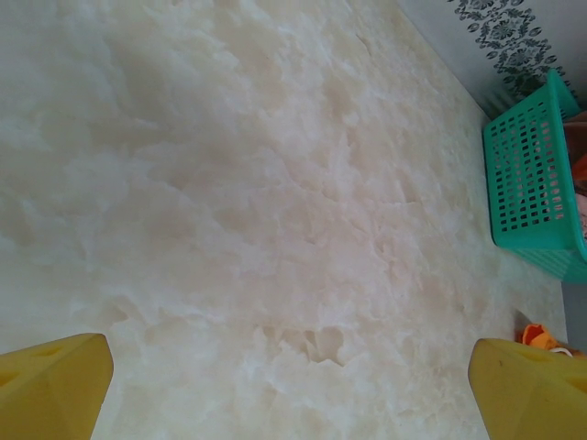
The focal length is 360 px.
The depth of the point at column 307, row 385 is 10 in.
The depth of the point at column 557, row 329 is 24 in.
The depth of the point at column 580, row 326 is 26 in.
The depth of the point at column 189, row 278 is 8 in.
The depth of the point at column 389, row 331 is 12 in.
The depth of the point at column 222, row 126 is 10 in.
